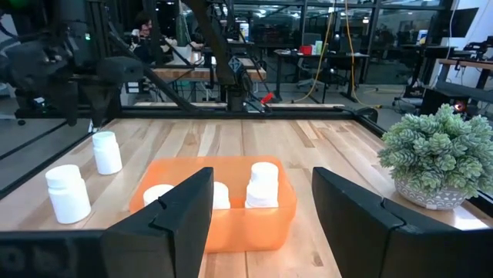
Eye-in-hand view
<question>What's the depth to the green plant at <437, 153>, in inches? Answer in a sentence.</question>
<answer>In this image, the depth of the green plant at <437, 153> is roughly 12.8 in.</answer>
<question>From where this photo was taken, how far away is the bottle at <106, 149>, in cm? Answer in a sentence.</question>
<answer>The bottle at <106, 149> is at a depth of 44.0 cm.</answer>
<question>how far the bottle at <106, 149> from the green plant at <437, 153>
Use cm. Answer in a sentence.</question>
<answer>The actual distance between the bottle at <106, 149> and the green plant at <437, 153> is close to 50.9 cm.</answer>
